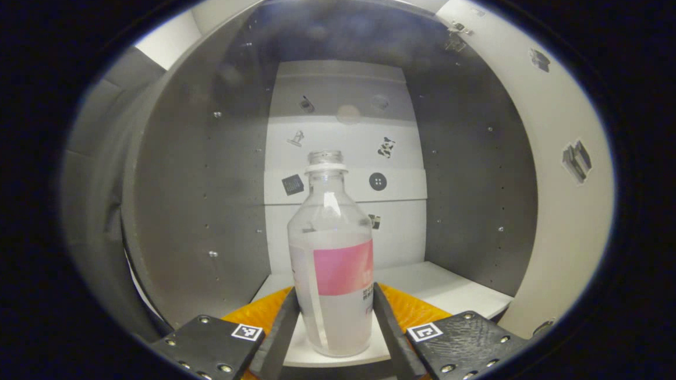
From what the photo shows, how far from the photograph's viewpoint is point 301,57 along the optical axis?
413mm

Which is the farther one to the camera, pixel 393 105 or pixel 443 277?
pixel 393 105

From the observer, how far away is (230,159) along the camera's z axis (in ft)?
0.72

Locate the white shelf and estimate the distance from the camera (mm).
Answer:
[436,284], 262 mm

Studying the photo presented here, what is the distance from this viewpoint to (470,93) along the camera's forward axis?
22.0cm

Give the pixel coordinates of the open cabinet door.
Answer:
(552, 174)

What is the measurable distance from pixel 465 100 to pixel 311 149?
1.116ft

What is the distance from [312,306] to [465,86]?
16.22 inches

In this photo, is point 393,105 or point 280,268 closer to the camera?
point 280,268

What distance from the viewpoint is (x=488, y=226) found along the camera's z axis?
0.719ft

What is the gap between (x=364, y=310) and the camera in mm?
107

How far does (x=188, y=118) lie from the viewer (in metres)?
0.11

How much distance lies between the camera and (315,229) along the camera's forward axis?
4.22 inches

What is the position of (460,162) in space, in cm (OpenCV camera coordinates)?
(22.9, -6.1, 29.1)

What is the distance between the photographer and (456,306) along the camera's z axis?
17.2 cm

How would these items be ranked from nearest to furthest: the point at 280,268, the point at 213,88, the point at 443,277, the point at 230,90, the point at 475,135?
the point at 213,88 → the point at 230,90 → the point at 475,135 → the point at 443,277 → the point at 280,268

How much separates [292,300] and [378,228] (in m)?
0.30

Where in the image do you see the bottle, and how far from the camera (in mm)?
(332, 261), 102 mm

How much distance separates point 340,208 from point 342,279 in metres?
0.05

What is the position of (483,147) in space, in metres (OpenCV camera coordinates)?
(0.236, -0.080, 0.226)
